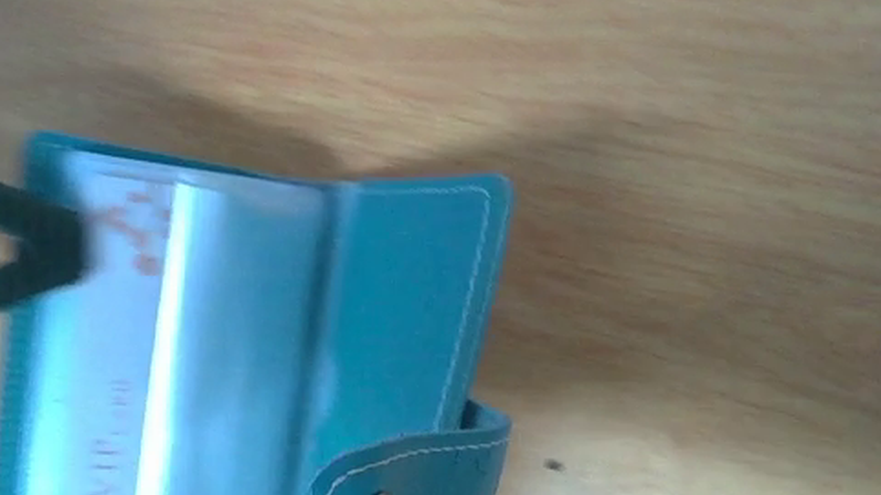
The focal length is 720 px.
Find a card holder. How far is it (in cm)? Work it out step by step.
Position in the image: (254, 366)
Edges: (5, 340), (469, 384)
Size in pixels = √((469 − 5)² + (384 − 340)²) = 466 px
Real size ≈ 11.0 cm
Depth = focal length × real size / size in pixels = 720 × 11.0 / 466 = 17.0 cm
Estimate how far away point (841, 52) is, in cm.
15.1
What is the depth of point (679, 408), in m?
0.17
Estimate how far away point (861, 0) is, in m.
0.15
